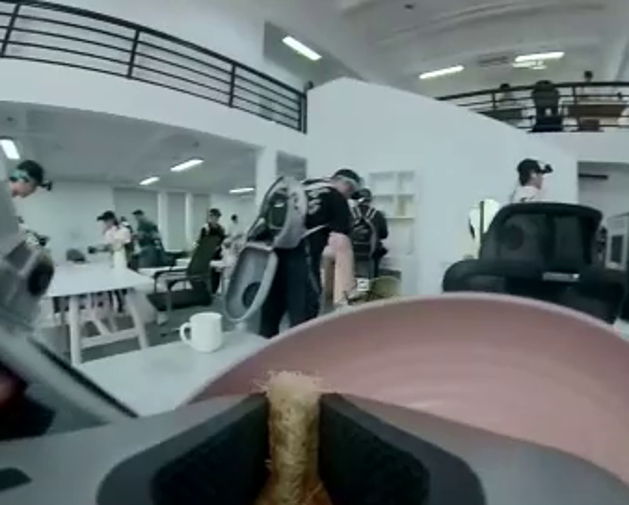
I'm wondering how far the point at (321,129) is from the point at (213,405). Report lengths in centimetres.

My estimate is 473.3 cm.

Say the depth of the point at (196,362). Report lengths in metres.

Roughly 0.644 m.

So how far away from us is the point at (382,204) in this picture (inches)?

It's roughly 150.8 in from the lens.

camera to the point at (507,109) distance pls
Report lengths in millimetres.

4076 mm or so.

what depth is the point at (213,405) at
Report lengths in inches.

3.4 in, roughly.

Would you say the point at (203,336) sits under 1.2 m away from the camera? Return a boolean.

true

